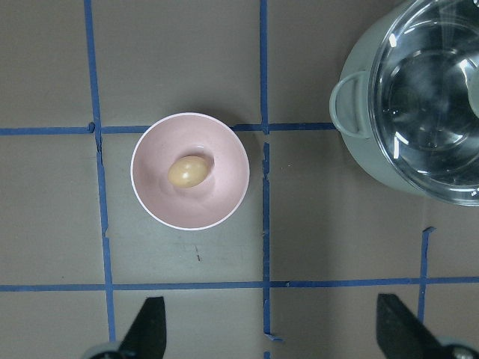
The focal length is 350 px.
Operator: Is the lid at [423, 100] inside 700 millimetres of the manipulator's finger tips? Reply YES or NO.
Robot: YES
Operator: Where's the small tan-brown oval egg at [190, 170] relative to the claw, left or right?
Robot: left
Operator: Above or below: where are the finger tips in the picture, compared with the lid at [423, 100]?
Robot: below
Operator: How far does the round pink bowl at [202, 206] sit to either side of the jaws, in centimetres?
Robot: left 7.1 centimetres
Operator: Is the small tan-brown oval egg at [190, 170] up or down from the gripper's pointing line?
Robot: up
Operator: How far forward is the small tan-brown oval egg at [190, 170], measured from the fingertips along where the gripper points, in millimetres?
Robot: 312 millimetres
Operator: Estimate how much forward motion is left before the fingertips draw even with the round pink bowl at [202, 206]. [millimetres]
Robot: 336 millimetres
